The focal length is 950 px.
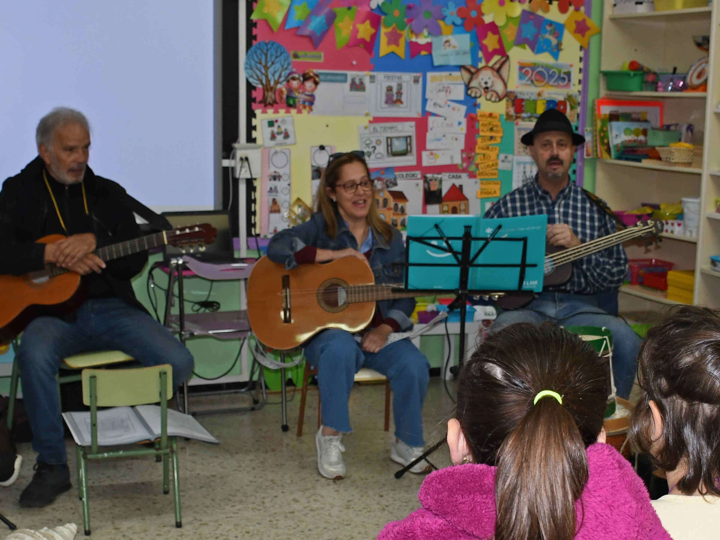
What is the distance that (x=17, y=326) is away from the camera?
3.45m

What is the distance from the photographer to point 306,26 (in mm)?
4329

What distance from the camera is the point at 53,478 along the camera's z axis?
329cm

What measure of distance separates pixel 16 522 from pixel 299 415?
1282mm

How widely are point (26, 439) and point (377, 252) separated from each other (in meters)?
1.62

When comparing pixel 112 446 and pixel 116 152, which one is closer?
pixel 112 446

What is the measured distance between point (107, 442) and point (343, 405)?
3.07 ft

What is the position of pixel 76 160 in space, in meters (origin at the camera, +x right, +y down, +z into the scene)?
(-1.06, -0.41, 3.50)

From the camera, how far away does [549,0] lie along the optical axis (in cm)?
482

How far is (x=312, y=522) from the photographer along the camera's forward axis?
10.4 ft

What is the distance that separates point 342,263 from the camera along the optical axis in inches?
144

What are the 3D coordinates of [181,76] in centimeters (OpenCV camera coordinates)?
(-80, -86, 419)

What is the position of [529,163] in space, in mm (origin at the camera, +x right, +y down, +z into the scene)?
(864, -547, 4896)

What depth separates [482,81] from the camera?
4.73m

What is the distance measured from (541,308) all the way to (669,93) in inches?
59.9

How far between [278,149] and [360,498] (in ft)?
5.70

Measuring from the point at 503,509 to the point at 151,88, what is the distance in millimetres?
3406

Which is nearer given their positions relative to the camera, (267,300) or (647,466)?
(647,466)

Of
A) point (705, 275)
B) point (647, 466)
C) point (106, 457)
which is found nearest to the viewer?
point (647, 466)

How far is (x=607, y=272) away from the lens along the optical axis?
380 centimetres

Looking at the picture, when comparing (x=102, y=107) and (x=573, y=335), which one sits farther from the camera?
(x=102, y=107)

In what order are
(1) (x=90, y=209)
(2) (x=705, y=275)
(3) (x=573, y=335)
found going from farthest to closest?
(2) (x=705, y=275), (1) (x=90, y=209), (3) (x=573, y=335)

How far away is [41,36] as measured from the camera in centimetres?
394
